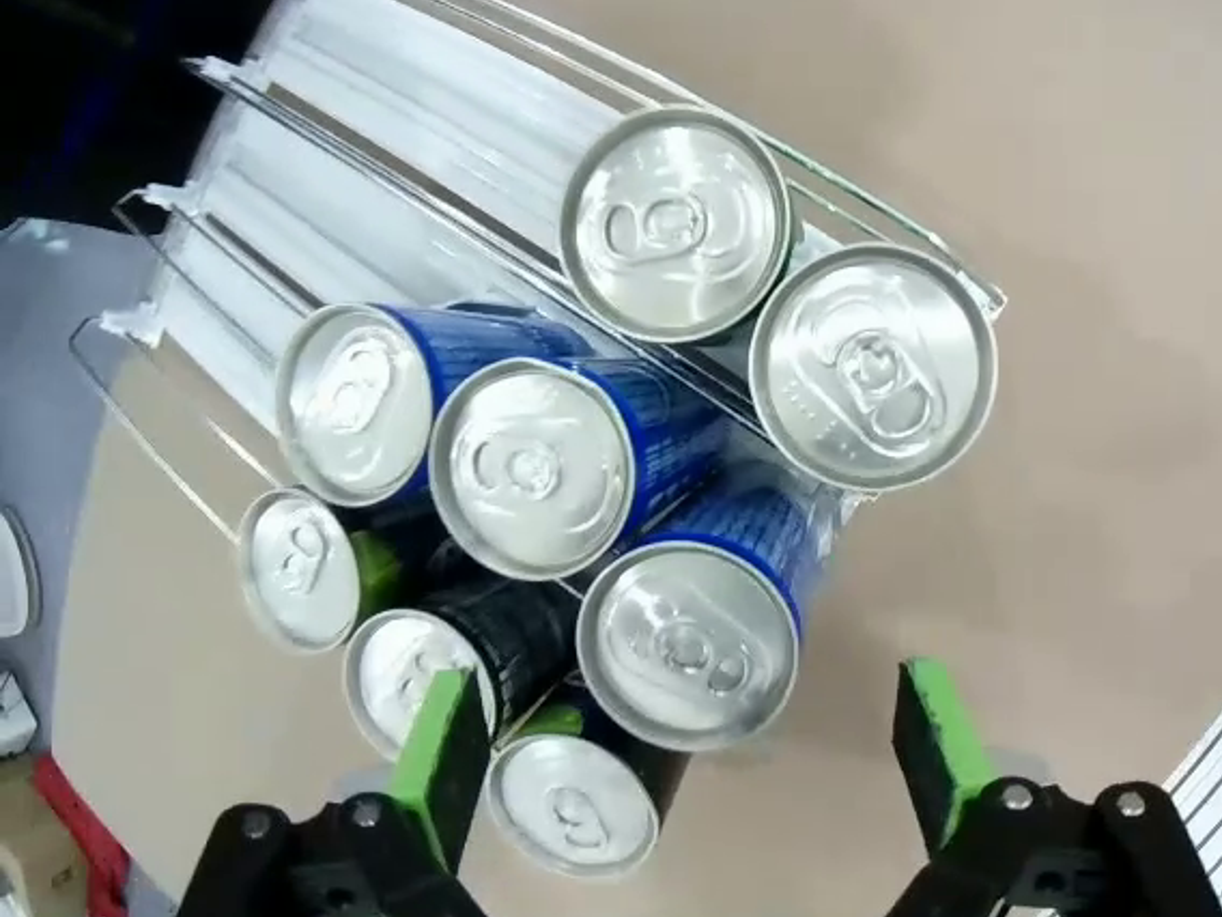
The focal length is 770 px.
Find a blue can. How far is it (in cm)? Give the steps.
Position in the image: (562, 453)
Edges: (500, 363), (634, 535)
Size in the image = √((634 - 500)² + (535 - 363)²) = 218 px
Real size ≈ 5.1 cm
Distance = focal length · real size / size in the image = 770 · 5.1 / 218 = 18.0 cm
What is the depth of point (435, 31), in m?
0.310
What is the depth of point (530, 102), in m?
0.305
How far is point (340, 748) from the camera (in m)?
0.371
